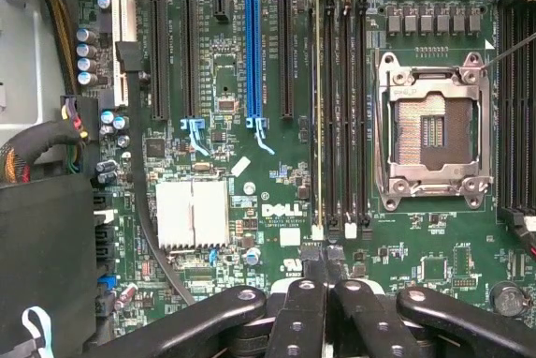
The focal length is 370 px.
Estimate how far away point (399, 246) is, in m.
0.24
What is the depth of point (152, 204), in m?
0.24
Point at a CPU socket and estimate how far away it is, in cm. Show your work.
Position in the image: (433, 110)
Edges: (432, 68), (433, 195)
Apparent span = √((433 - 432)² + (195 - 68)²) = 127 px
Physical span ≈ 8.2 cm
Distance = focal length · physical span / apparent span = 370 · 8.2 / 127 = 23.9 cm
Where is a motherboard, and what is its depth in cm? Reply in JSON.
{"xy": [329, 110], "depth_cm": 23.7}
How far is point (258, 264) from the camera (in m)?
0.24
